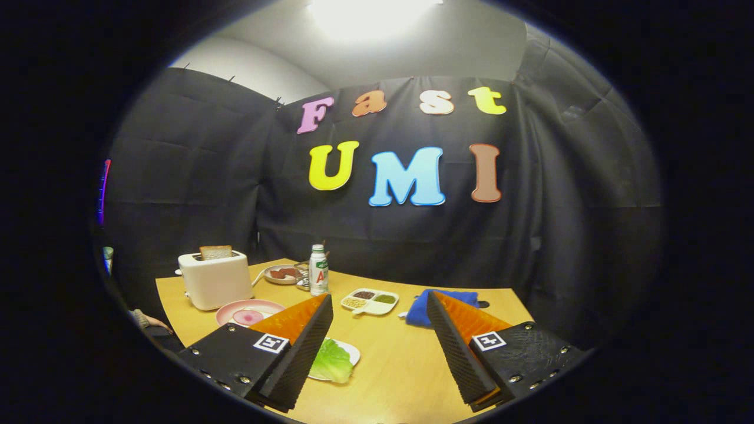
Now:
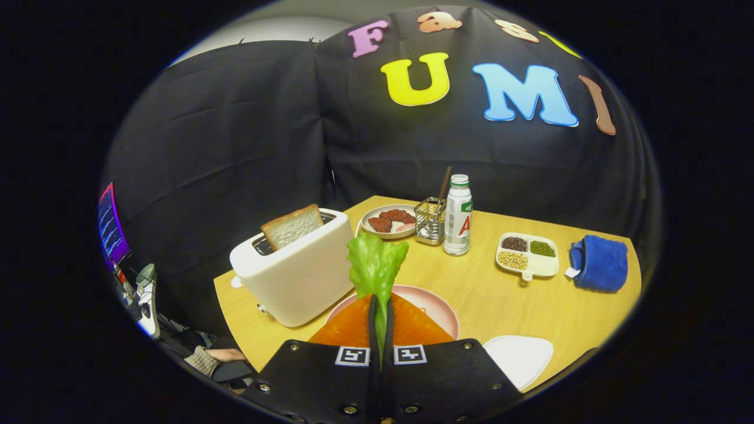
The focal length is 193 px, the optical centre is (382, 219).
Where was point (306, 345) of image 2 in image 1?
on the gripper
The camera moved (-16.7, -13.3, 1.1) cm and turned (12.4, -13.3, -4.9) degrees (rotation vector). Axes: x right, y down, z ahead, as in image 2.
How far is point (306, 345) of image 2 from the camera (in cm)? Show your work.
Same point in image 1: it moves with the camera, so can't triangulate
Depth ≈ 6.3 cm
